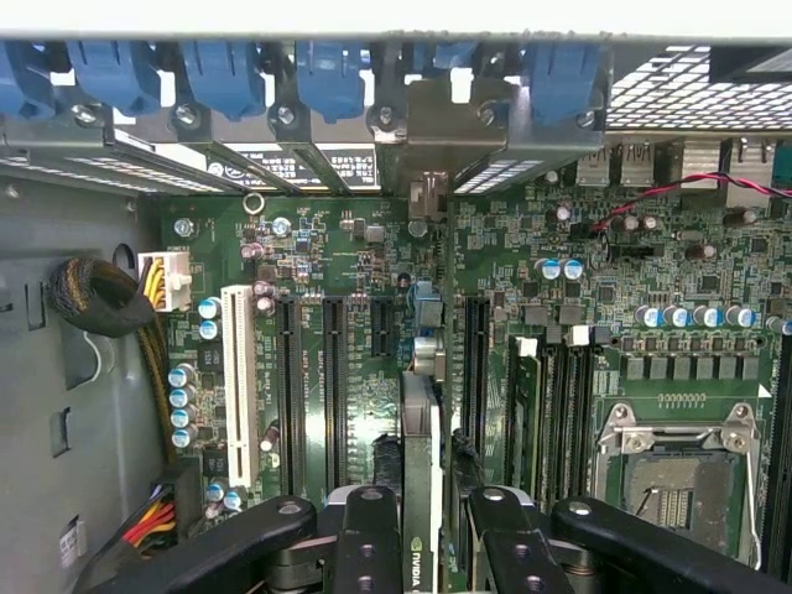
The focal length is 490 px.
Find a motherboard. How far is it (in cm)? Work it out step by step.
Position in the image: (600, 364)
Endpoints: (167, 326), (779, 371)
Apparent size = √((779 − 167)² + (371 − 326)²) = 614 px
True size ≈ 27.5 cm
Distance = focal length × true size ÷ apparent size = 490 × 27.5 ÷ 614 = 21.9 cm
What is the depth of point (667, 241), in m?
0.211
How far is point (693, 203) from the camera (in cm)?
20.7
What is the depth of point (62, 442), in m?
0.158
